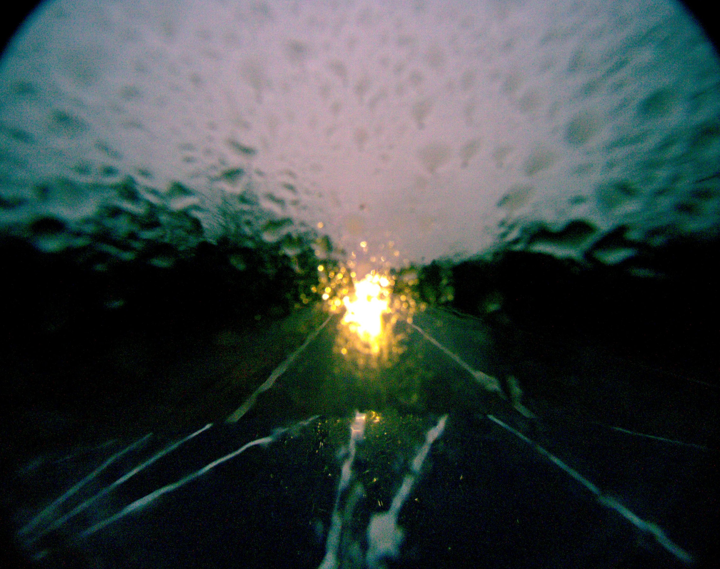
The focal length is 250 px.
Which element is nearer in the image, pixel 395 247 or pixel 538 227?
pixel 395 247

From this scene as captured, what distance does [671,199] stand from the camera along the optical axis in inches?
272

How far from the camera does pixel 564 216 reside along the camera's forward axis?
12506 millimetres

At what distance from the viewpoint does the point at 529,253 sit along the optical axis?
541 inches

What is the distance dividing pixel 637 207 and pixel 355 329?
10.3 m

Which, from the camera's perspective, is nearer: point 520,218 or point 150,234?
point 520,218

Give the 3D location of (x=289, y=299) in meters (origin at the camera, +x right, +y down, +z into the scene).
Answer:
(-6.15, 1.07, 21.46)

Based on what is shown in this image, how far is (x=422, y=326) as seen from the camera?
9708 millimetres

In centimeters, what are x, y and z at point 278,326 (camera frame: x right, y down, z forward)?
(-398, 185, 1212)

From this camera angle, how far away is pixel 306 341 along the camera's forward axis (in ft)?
25.4

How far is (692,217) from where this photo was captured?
752 centimetres

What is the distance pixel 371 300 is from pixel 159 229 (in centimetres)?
3323

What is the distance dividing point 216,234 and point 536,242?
2276 centimetres

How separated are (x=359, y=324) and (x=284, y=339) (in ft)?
9.96

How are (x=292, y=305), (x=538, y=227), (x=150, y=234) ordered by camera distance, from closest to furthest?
(x=538, y=227), (x=292, y=305), (x=150, y=234)

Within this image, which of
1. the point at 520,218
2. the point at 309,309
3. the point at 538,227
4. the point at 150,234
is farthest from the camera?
the point at 150,234

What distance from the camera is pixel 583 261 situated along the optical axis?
45.2ft

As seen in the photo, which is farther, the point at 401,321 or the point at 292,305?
the point at 292,305

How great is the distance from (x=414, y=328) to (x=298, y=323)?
6249 mm

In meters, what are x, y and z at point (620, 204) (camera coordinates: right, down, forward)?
(8.90, -2.85, 8.67)

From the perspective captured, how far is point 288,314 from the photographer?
16.6 meters

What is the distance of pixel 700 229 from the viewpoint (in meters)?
7.46

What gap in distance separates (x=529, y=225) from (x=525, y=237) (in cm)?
81
